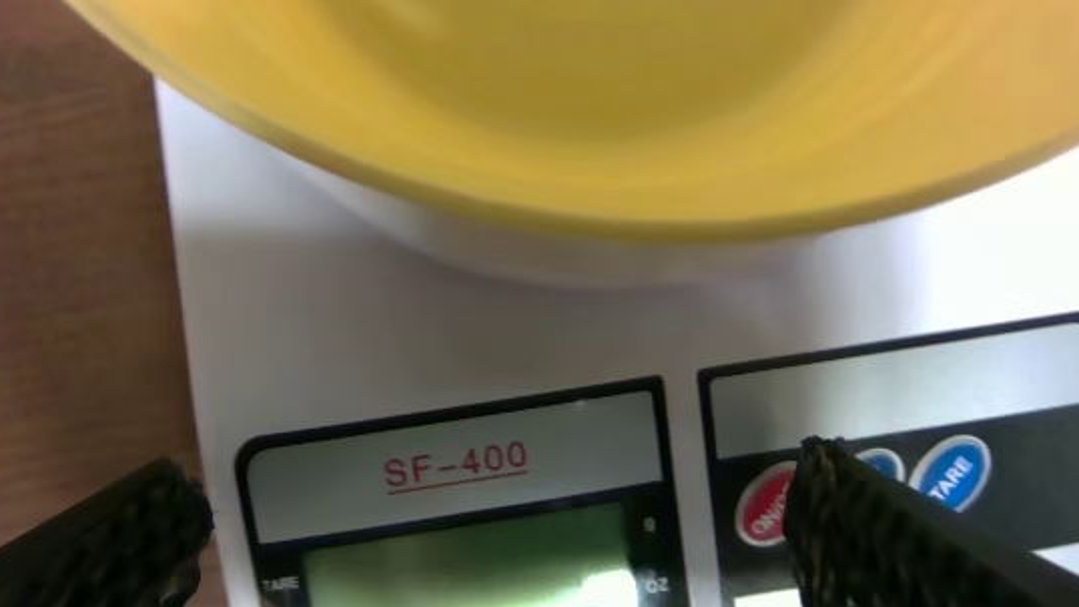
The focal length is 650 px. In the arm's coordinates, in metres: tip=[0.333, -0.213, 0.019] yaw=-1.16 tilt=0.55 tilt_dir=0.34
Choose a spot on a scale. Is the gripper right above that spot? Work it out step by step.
Scale: pixel (450, 337)
Spot straight below the gripper: (486, 483)
Gap right in the picture ≈ -0.006 m
Gap up in the picture ≈ 0.023 m
Picture right, in the arm's axes = (cos(yaw), sin(yaw)) = (cos(-1.16), sin(-1.16)) = (0.399, -0.917)
Picture up, in the arm's axes = (-sin(yaw), cos(yaw)) = (0.917, 0.399)
Move = gap right · picture right + gap up · picture up = -0.006 · (0.399, -0.917) + 0.023 · (0.917, 0.399) = (0.019, 0.015) m
New position = tip + move = (0.333, -0.213) + (0.019, 0.015) = (0.352, -0.198) m
Distance to move = √(0.019² + 0.015²) = 0.024 m
Lined up (within 0.02 m)? 0.024 ≥ 0.02, so no
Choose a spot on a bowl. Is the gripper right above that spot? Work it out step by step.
Bowl: pixel (612, 67)
Spot straight below the gripper: (486, 483)
Gap right in the picture ≈ 0.015 m
Gap up in the picture ≈ 0.059 m
Picture right, in the arm's axes = (cos(yaw), sin(yaw)) = (cos(-1.16), sin(-1.16)) = (0.399, -0.917)
Picture up, in the arm's axes = (-sin(yaw), cos(yaw)) = (0.917, 0.399)
Move = gap right · picture right + gap up · picture up = 0.015 · (0.399, -0.917) + 0.059 · (0.917, 0.399) = (0.060, 0.010) m
New position = tip + move = (0.333, -0.213) + (0.060, 0.010) = (0.393, -0.203) m
Distance to move = √(0.060² + 0.010²) = 0.061 m
Lined up (within 0.02 m)? 0.061 ≥ 0.02, so no
